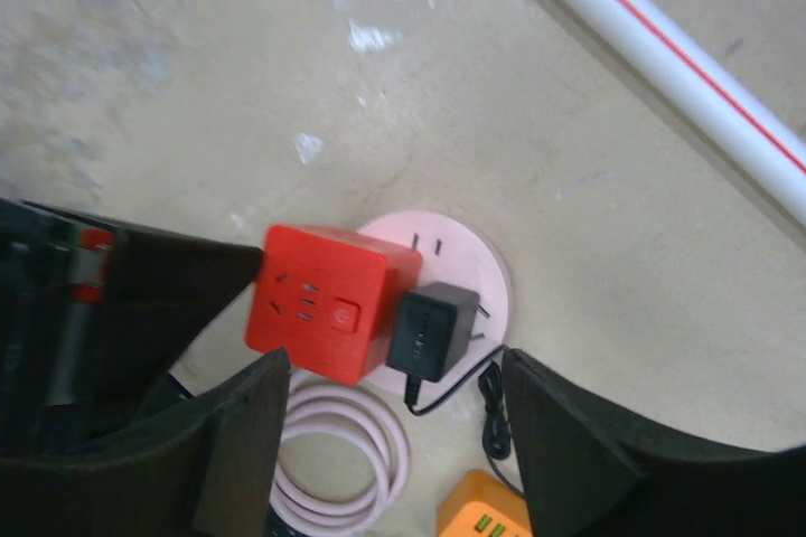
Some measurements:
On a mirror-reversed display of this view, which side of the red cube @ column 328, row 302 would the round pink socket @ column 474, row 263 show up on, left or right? Left
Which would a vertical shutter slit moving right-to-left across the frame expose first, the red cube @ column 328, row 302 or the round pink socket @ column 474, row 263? The round pink socket
